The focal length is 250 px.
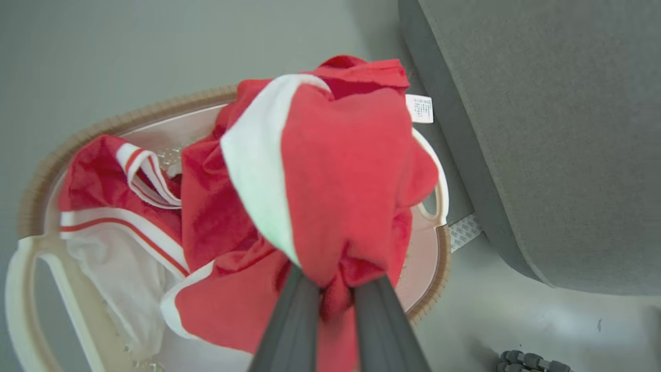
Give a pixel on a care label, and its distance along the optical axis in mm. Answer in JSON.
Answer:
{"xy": [422, 109], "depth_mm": 236}

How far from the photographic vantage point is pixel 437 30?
0.342m

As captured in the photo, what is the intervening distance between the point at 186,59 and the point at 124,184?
25.4 centimetres

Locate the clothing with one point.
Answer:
[340, 181]

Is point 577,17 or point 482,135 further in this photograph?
point 482,135

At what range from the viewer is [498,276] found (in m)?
0.481

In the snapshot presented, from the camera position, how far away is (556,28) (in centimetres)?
23.8

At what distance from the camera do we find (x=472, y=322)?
43.7 centimetres

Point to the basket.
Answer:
(129, 117)

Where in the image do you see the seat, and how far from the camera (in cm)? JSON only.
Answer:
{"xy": [542, 128], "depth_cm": 27.5}

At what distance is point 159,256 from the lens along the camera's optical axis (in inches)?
7.71

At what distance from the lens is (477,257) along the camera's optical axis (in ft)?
1.552

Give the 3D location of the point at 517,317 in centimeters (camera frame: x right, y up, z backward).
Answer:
(36.3, -23.7, -47.7)

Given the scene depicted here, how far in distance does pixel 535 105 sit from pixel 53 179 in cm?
44.2

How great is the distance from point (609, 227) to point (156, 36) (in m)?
0.601

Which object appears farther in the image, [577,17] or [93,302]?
[577,17]

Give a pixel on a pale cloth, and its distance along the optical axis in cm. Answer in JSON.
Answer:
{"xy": [118, 279], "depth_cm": 19.5}

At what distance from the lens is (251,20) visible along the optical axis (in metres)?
0.400

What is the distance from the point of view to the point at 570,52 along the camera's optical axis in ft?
0.775

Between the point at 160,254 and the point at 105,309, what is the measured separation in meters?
0.063

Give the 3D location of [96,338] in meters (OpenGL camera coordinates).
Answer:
(-0.171, -0.104, -0.174)

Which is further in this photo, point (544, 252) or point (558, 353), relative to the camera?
point (558, 353)
